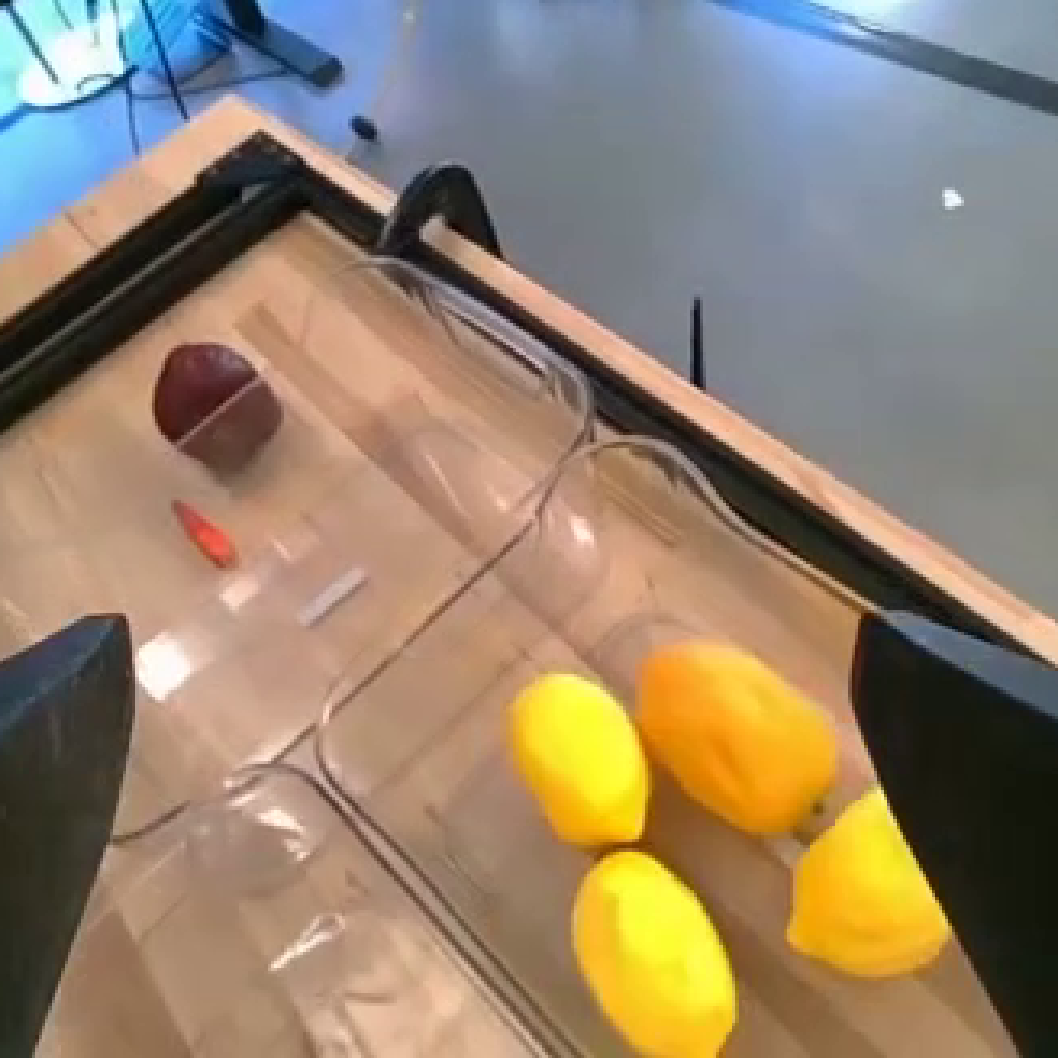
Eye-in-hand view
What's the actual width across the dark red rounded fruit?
70 millimeters, roughly.

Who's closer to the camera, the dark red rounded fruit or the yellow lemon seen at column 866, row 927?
The yellow lemon is nearer the lens.

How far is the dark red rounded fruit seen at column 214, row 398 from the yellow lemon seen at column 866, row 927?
About 384 millimeters apart.

